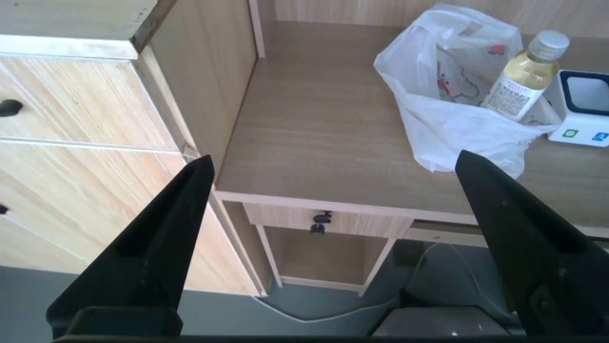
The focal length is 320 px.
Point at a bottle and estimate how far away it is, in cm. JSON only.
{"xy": [523, 81], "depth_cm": 42.3}
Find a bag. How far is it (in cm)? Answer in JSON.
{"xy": [439, 66], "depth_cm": 60.6}
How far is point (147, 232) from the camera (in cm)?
9.3
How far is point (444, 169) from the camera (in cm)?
45.8
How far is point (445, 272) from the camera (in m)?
1.09
